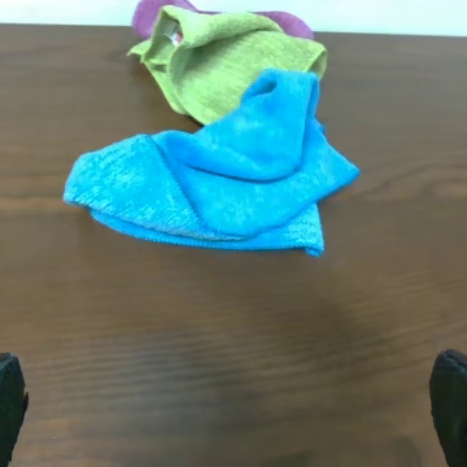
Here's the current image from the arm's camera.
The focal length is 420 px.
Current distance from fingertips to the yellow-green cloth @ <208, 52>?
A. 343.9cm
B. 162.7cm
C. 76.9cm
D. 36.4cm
D
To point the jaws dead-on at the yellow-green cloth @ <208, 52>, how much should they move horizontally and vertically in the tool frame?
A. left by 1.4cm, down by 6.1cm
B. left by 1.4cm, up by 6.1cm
B
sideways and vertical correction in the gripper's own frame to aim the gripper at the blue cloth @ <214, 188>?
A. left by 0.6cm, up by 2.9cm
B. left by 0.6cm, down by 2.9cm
B
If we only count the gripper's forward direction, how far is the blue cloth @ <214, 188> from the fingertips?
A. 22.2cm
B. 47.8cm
A
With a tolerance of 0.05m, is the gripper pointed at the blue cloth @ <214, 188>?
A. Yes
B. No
A
